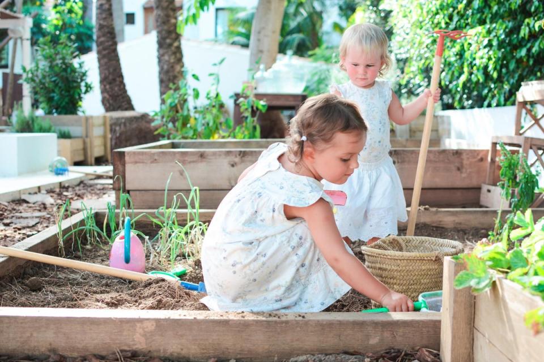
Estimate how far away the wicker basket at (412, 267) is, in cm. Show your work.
Edges: (362, 246), (457, 254)
Real size ~ 33.9 cm
Apparent size = sqrt((457 - 362)**2 + (254 - 246)**2) = 95 px
Focal length ~ 590 px
Distance from the camera = focal length * real size / apparent size = 590 * 33.9 / 95 = 210.5 cm
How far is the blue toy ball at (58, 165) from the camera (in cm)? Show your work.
Edges: (49, 165), (68, 165)
Real size ~ 19.6 cm
Apparent size = 68 - 49 = 19 px
Distance from the camera = focal length * real size / apparent size = 590 * 19.6 / 19 = 608.6 cm
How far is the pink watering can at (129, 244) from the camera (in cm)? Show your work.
Edges: (127, 216), (127, 270)
Real size ~ 22.2 cm
Apparent size = 270 - 216 = 54 px
Distance from the camera = focal length * real size / apparent size = 590 * 22.2 / 54 = 242.6 cm
